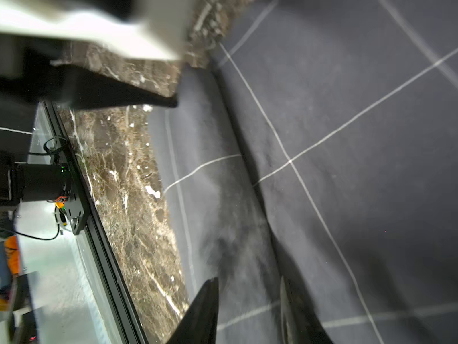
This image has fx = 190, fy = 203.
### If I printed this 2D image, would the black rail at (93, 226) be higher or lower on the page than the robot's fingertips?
higher

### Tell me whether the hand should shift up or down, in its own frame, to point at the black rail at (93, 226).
down

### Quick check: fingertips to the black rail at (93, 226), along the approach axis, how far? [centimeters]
20.5 centimeters

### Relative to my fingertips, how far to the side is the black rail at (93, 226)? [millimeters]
277 millimeters left

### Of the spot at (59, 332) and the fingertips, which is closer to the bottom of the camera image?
the spot at (59, 332)

